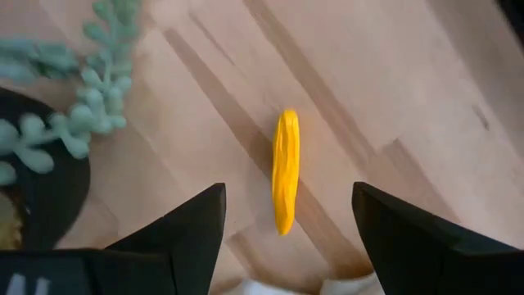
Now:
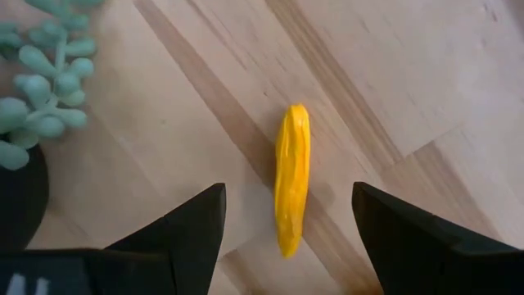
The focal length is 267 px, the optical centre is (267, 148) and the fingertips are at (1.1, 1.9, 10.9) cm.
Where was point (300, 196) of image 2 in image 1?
[293, 184]
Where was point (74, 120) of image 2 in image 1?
[119, 122]
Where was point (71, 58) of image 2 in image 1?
[115, 76]
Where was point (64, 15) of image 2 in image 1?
[112, 44]
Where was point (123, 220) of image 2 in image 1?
[146, 208]
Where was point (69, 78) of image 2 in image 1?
[115, 90]
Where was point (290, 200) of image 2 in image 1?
[284, 187]
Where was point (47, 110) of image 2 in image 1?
[101, 115]
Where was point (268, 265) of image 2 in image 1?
[267, 244]
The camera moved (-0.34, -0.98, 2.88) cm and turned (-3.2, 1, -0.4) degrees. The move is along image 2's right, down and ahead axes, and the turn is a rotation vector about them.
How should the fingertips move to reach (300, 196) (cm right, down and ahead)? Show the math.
Match in image 1: (293, 184)
Lens distortion: small
Corrected for the turn = (293, 184) rotated by (3.2, -1, 0.4) degrees = (288, 169)
Disparity in y = 169 − 196 = -27 px
Pixels from centre = 169 − 148 = 21 px
Depth = (focal length × move down − pixels from centre × move ahead) ÷ disparity = (267 × (-0.98) − 21 × 2.88) ÷ (-27) = (-261.66 − 60.48) ÷ (-27) = -322.14 ÷ (-27) = 11.9 cm
Right of the camera = (x − centre x) × depth ÷ focal length = (300 − 267) × 11.9 ÷ 267 = 1.5 cm
Down from the camera = (y − centre y) × depth ÷ focal length = (196 − 148) × 11.9 ÷ 267 = 2.1 cm
Offset = (right, down, depth) − fingertips = (1.5, 2.1, 11.9) − (1.1, 1.9, 10.9) = (0.4, 0.2, 1.0) cm
Between the fingers? maybe
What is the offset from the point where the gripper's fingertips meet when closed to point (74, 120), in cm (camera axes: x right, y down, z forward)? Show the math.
Match in image 1: (119, 122)
Lens distortion: small
Corrected for the turn = (119, 122) rotated by (3.2, -1, 0.4) degrees = (112, 105)
Disparity in x = 112 − 74 = 38 px
Pixels from centre = 112 − 267 = -155 px
Depth = (focal length × move right − pixels from centre × move ahead) ÷ disparity = (267 × (-0.34) − (-155) × 2.88) ÷ 38 = (-90.78 − (-446.4)) ÷ 38 = 355.62 ÷ 38 = 9.4 cm
Right of the camera = (x − centre x) × depth ÷ focal length = (74 − 267) × 9.4 ÷ 267 = -6.8 cm
Down from the camera = (y − centre y) × depth ÷ focal length = (120 − 148) × 9.4 ÷ 267 = -1.0 cm
Offset = (right, down, depth) − fingertips = (-6.8, -1.0, 9.4) − (1.1, 1.9, 10.9) = (-7.9, -2.9, -1.5) cm
Between the fingers? no
